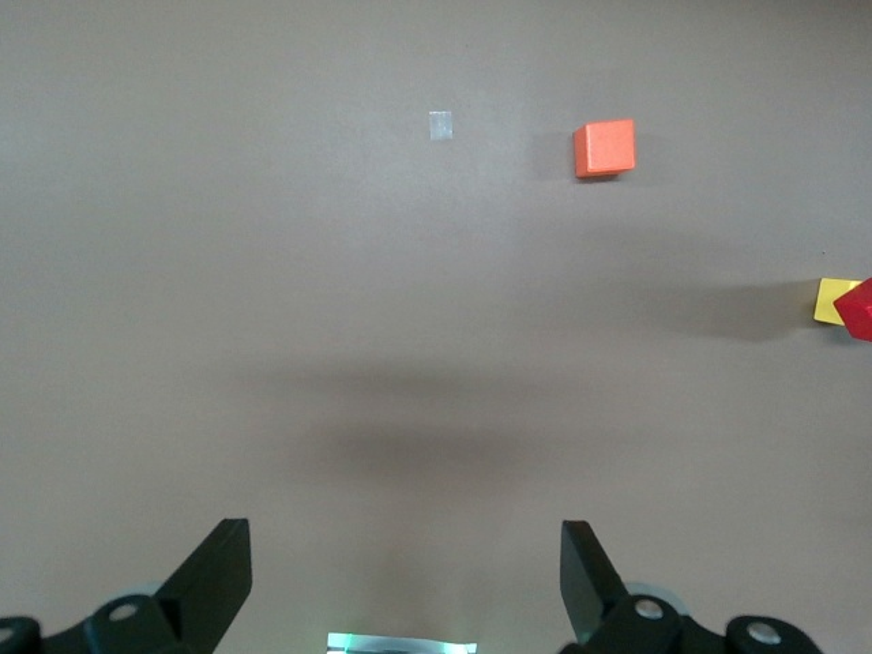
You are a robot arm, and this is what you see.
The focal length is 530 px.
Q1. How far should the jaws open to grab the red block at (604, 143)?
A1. 59 mm.

